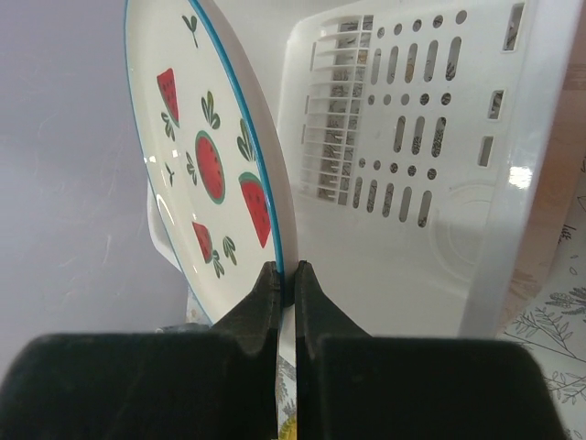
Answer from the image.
lens-to-point 168,294 distance	75.2 cm.
point 97,94 z distance from camera	57.1 cm.
camera-to-point 546,290 distance	25.0 cm.
farther target (point 405,145, point 344,134)	Point 344,134.
depth reading for point 134,287	70.2 cm.
line length point 344,134 to point 546,290	20.9 cm.
point 541,20 depth (from camera)	11.4 cm.
straight-line distance point 168,294 to point 134,287	7.4 cm.
